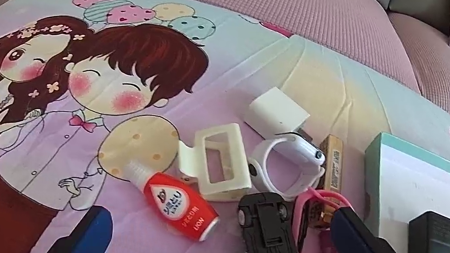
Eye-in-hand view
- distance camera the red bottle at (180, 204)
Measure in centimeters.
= 16.7
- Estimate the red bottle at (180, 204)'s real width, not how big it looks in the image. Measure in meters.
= 0.025
